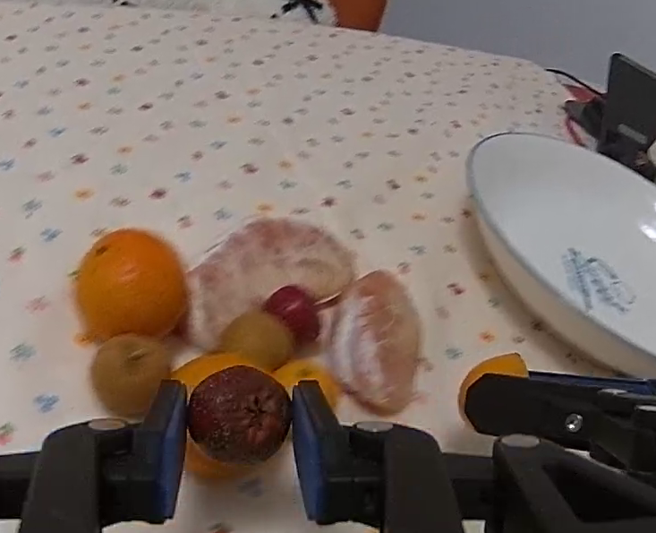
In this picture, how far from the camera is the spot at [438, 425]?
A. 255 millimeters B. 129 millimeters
A
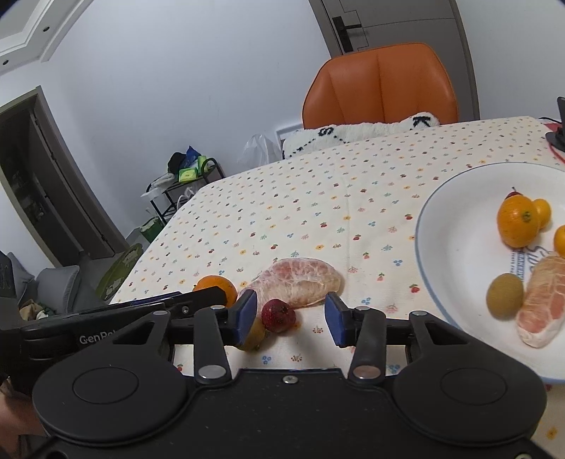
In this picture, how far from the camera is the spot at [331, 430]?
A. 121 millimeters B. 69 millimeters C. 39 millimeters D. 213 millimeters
C
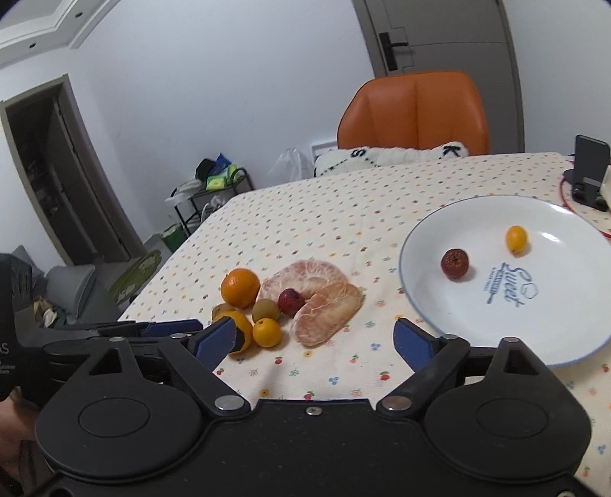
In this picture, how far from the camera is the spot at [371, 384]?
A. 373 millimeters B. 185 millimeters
B
